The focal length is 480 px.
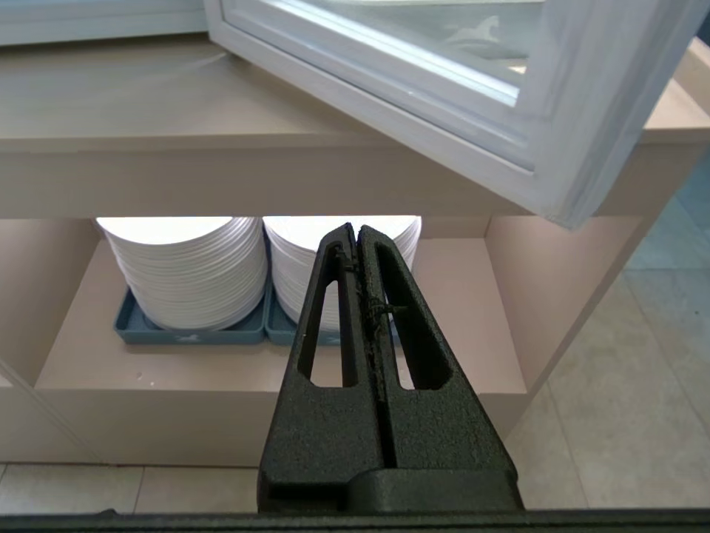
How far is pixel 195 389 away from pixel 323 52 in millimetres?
605

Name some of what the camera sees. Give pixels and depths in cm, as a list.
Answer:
- plate stacks (189,275): 71.6 cm

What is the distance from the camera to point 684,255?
152.5 cm

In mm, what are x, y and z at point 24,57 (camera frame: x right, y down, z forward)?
(-348, -221, 480)

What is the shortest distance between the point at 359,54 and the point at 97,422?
0.84m

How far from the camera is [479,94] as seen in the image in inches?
11.82

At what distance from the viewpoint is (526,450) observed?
115.7cm

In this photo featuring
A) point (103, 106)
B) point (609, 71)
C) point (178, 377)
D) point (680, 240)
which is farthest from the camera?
point (680, 240)

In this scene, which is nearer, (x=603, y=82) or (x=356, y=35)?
(x=603, y=82)

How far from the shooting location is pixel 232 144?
0.40 m

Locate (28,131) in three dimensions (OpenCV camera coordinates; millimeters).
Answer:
(-284, -117, 396)

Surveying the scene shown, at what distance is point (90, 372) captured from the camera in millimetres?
797

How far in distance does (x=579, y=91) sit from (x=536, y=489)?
1.07 m

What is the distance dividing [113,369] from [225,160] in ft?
1.84

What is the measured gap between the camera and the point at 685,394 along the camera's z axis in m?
1.27

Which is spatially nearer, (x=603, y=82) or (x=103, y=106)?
(x=603, y=82)

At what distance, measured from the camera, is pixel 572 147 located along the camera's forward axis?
272mm

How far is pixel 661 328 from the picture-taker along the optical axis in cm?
137.5
